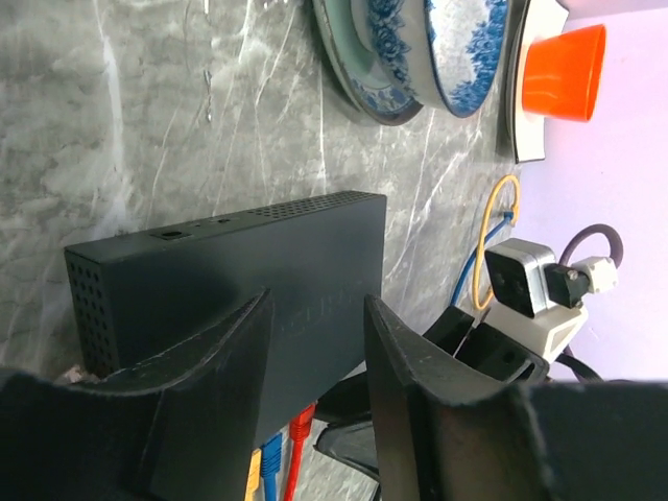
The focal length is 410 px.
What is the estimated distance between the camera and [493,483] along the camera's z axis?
0.131 feet

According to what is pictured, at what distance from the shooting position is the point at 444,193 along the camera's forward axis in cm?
37.7

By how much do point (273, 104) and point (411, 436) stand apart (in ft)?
0.52

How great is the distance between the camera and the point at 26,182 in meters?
0.11

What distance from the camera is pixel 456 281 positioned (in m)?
0.46

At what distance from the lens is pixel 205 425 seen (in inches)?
2.93

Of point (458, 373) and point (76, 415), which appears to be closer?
point (76, 415)

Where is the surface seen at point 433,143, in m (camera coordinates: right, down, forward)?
(0.083, -0.090, 0.336)

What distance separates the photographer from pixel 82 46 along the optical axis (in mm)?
118

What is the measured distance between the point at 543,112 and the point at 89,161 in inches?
22.24

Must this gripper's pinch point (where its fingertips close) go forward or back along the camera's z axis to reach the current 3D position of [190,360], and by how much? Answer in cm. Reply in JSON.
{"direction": "back", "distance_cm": 6.6}

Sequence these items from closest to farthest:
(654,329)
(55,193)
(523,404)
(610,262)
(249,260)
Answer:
1. (523,404)
2. (55,193)
3. (249,260)
4. (610,262)
5. (654,329)

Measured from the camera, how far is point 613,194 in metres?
0.61

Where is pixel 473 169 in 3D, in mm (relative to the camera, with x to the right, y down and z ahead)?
(150, -89, 434)

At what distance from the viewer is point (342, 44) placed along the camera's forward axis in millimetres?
189

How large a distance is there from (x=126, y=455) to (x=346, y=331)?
17.3cm

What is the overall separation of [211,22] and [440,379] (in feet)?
0.48

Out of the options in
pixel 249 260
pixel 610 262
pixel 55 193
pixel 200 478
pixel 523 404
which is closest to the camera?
pixel 523 404

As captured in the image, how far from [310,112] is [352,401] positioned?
16.8cm

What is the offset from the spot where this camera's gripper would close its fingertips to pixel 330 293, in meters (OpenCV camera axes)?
(0.005, 0.002, 0.053)

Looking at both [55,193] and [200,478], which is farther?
[55,193]

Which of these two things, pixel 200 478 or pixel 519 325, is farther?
pixel 519 325

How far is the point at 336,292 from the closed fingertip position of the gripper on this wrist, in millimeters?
58

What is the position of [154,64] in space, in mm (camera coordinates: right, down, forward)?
(-60, -63, 136)

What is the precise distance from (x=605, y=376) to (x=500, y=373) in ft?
1.86

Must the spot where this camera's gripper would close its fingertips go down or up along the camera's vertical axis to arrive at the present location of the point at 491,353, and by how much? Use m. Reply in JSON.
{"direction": "down", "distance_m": 0.040}

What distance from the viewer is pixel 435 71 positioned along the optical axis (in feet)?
0.57
